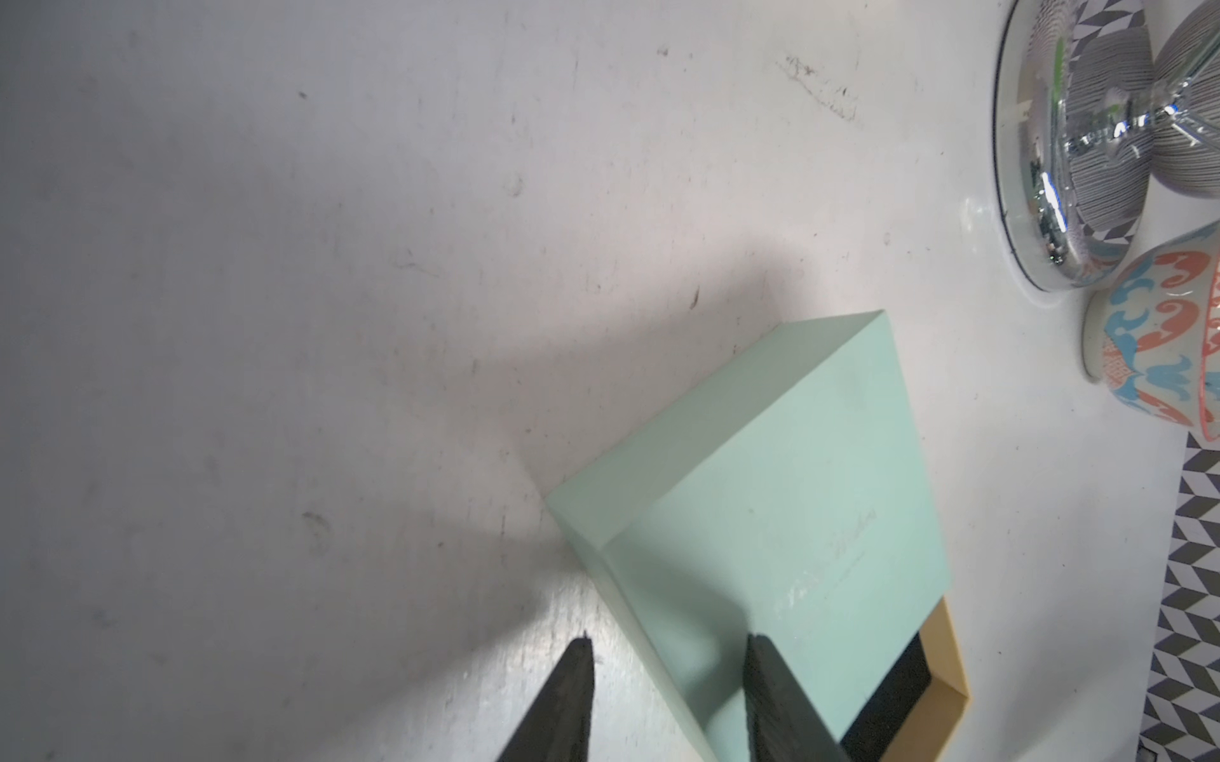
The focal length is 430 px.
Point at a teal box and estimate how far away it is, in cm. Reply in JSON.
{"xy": [752, 517], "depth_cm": 9.2}
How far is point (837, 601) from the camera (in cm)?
10.9
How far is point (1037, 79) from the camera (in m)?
0.195
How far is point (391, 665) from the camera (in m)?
0.092
